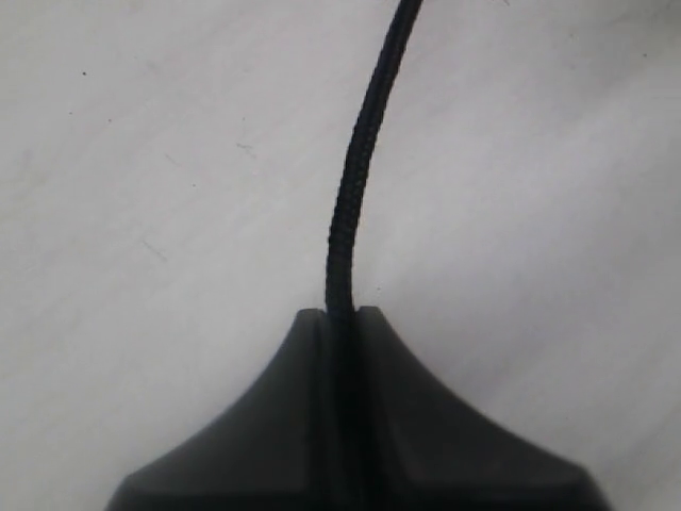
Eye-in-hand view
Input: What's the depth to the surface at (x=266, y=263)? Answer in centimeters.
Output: ~19.5 centimeters
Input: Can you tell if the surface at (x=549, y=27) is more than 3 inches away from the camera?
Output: yes
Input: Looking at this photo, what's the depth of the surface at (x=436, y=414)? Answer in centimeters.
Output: ~7.2 centimeters
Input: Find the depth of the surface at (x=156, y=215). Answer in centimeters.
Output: ~20.1 centimeters
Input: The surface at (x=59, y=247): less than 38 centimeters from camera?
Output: yes
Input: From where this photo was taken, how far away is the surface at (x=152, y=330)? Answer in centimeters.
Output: ~19.4 centimeters
